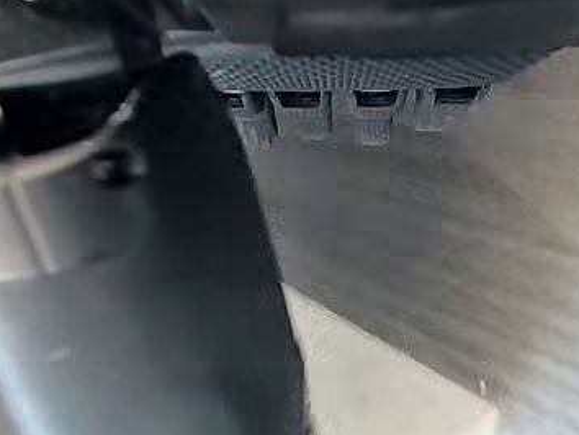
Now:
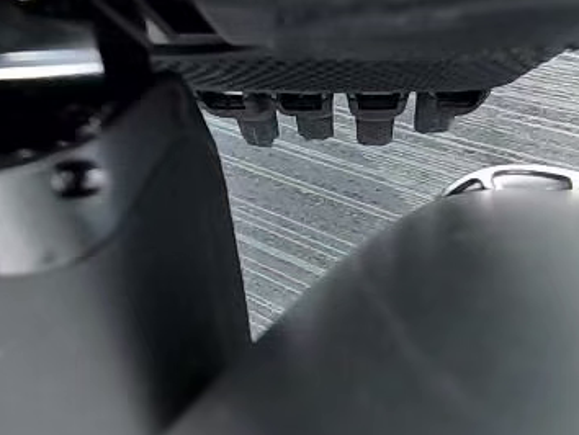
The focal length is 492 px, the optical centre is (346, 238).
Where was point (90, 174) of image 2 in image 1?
moved
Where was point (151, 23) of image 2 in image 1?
on the gripper
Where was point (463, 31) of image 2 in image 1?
on the gripper
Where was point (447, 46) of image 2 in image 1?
on the gripper
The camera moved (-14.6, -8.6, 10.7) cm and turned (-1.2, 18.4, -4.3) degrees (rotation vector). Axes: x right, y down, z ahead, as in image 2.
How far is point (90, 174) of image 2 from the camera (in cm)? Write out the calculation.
Match in image 1: it moved, so can't triangulate
Depth by eye ≈ 4.9 cm
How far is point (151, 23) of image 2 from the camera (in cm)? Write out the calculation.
Match in image 1: it moves with the camera, so can't triangulate
Depth by eye ≈ 5.6 cm
